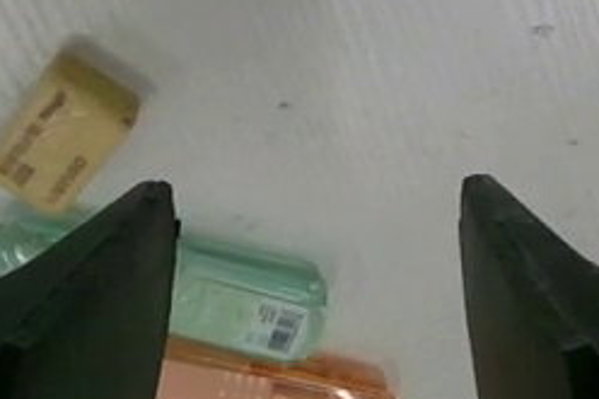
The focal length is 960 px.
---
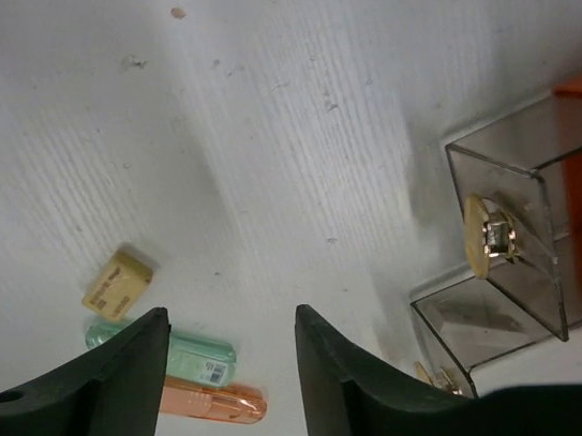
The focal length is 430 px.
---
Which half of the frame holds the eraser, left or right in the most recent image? left
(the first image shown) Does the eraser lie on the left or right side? left
